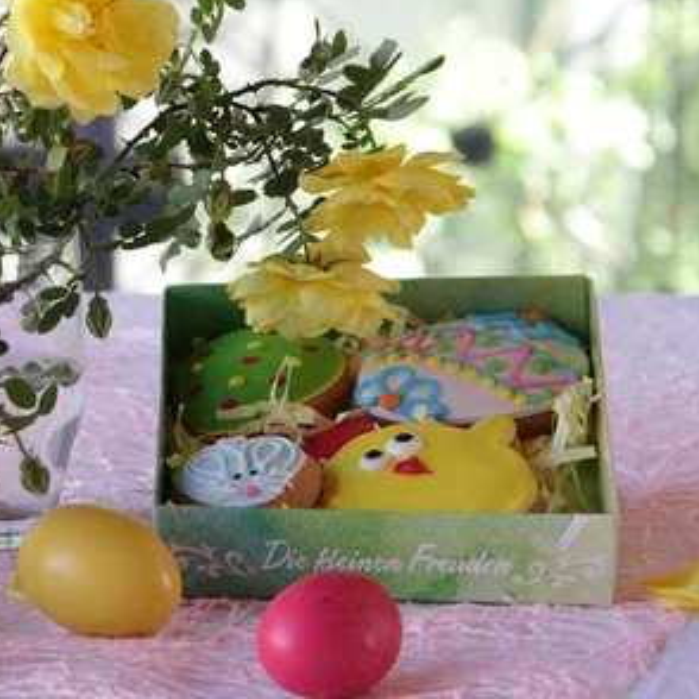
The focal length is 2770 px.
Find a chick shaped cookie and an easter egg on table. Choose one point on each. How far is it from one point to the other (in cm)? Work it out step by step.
Chick shaped cookie: pixel (433, 469), depth: about 100.8 cm
Easter egg on table: pixel (98, 571), depth: about 94.5 cm
Gap across the image: about 12.7 cm
Depth gap = 100.8 - 94.5 = 6.3 cm
Straight-line distance = sqrt(gap across the image^2 + depth gap^2) = sqrt(12.7^2 + 6.3^2) = 14.2 cm
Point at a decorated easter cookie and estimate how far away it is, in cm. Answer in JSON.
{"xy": [474, 372], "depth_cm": 107.7}
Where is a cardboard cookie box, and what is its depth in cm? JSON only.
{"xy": [391, 533], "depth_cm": 97.5}
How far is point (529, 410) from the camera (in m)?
1.05
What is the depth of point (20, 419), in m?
1.03
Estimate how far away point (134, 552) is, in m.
0.95
